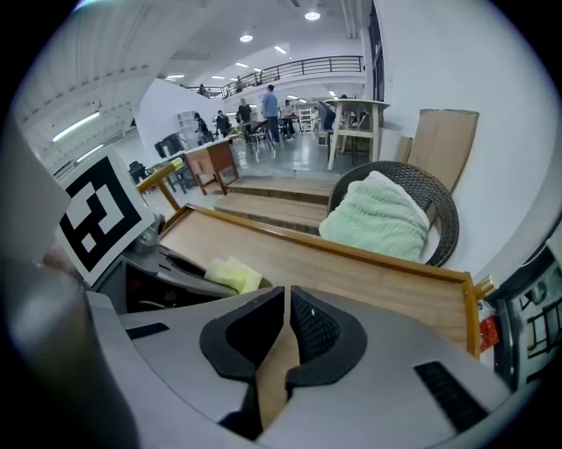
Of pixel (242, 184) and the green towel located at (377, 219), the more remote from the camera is pixel (242, 184).
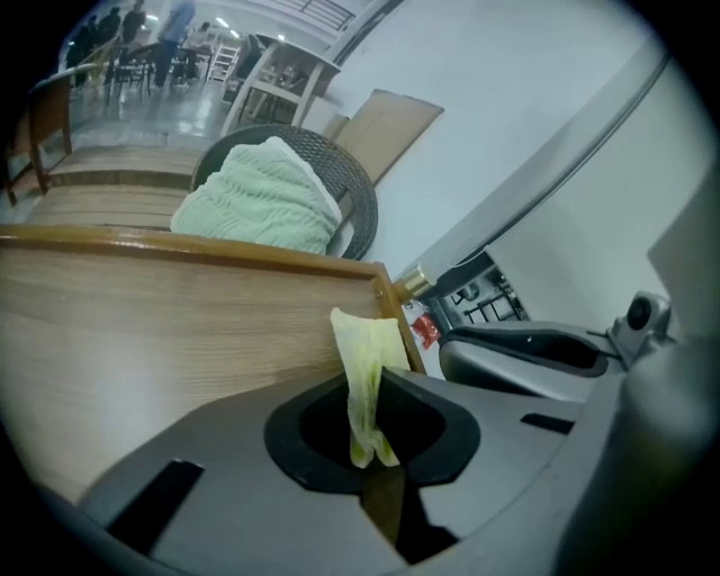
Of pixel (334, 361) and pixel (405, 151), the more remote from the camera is pixel (405, 151).
